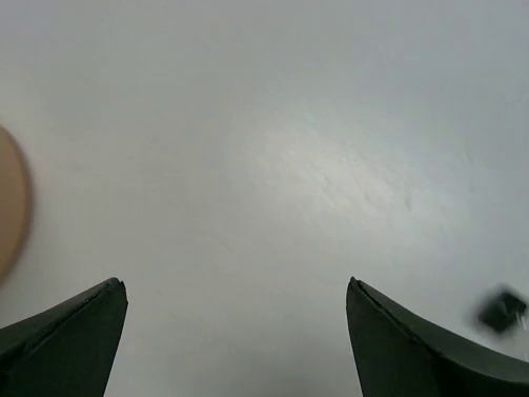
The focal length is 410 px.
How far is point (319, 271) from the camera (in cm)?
33.0
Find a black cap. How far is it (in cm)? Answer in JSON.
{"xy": [504, 310], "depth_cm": 29.8}
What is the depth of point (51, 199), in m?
0.387
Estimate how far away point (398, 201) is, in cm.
31.9
